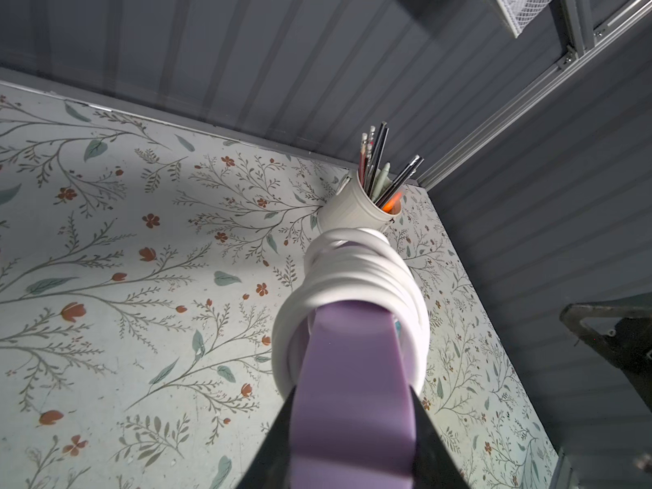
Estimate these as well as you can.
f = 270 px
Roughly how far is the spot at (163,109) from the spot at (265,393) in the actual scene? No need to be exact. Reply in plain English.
I'd say 16 in.
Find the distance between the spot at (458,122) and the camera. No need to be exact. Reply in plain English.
About 26 in.
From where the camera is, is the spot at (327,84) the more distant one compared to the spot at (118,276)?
Yes.
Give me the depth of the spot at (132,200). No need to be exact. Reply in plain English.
It's about 13 in away.
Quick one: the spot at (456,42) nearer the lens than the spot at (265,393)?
No.
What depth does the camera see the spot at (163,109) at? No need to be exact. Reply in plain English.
Estimated at 17 in.
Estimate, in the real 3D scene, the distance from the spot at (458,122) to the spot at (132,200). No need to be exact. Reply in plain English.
Roughly 27 in.
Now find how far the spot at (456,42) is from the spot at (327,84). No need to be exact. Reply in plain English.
Estimated: 9 in.
